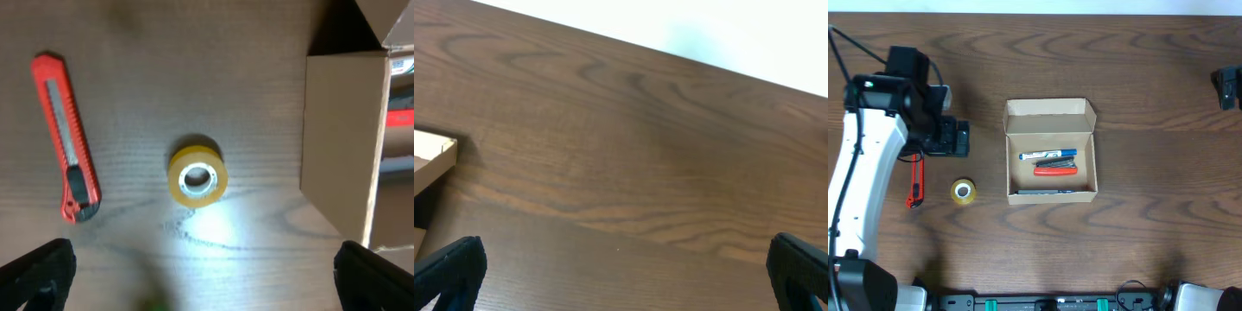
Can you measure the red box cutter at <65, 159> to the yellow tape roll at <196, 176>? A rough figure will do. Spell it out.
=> Five inches.
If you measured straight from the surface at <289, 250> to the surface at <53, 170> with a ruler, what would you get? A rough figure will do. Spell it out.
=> Ten inches.
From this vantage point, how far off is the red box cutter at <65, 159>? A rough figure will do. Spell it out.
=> Nine inches.
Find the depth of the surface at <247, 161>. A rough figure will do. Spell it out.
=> Eleven inches.
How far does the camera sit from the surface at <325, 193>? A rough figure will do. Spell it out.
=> Nine inches.
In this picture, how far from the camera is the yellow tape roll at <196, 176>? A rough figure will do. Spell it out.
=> Eleven inches.
